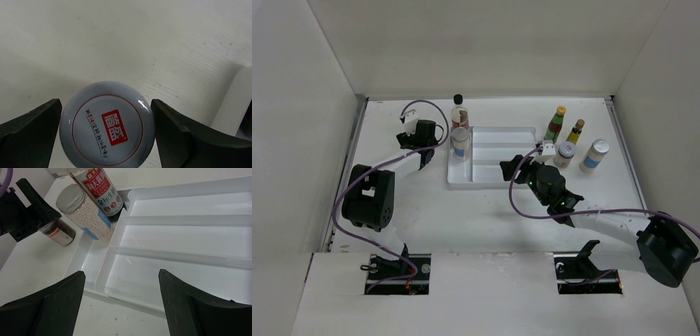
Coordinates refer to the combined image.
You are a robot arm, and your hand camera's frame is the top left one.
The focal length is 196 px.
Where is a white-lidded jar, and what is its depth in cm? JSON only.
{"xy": [107, 129], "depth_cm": 12.3}
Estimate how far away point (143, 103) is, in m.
0.127
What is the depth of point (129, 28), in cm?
22.7
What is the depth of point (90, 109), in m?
0.124
